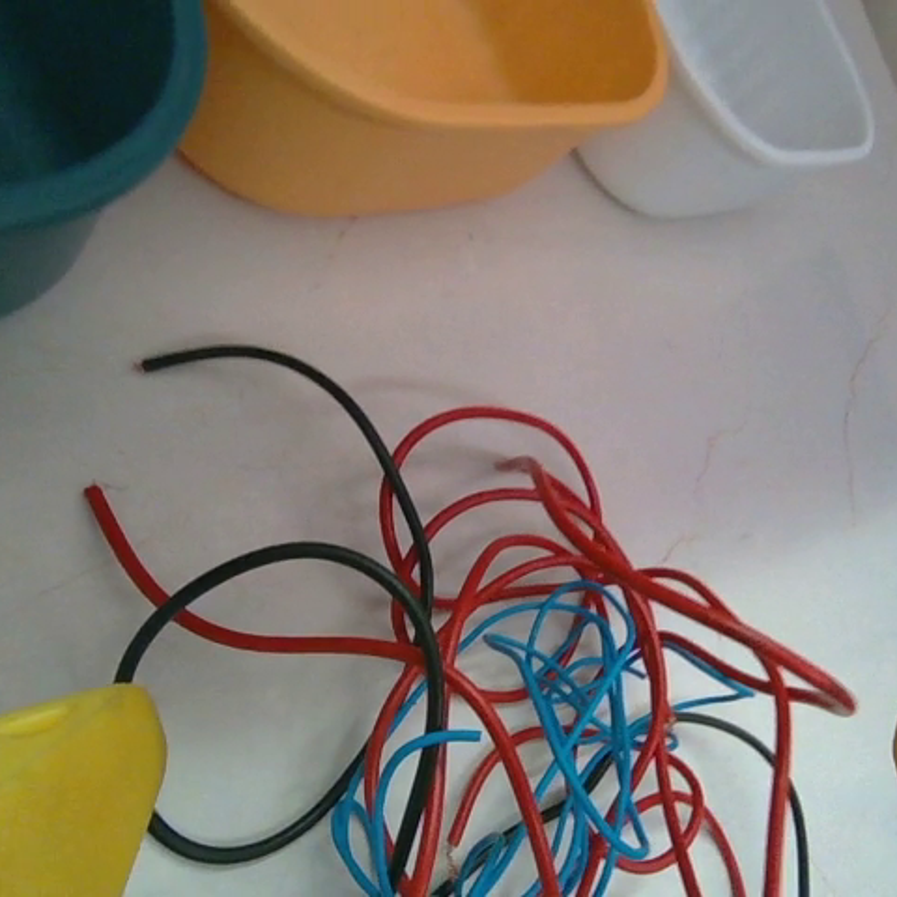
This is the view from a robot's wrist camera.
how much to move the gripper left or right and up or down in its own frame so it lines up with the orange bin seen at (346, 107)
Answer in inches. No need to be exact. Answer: 1 inch left / 3 inches up
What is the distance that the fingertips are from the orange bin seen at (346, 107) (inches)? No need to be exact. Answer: 5 inches
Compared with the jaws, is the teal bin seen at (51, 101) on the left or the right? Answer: left
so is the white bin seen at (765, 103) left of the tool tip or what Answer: no
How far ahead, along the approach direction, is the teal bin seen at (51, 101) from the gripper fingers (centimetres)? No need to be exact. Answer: 11 centimetres
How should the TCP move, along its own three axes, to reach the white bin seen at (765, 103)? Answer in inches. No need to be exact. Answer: 5 inches right, 3 inches up, 14 inches forward
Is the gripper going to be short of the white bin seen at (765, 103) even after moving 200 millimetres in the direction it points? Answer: yes
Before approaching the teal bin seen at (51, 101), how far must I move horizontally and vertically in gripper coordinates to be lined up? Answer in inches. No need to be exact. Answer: 4 inches left, 3 inches up
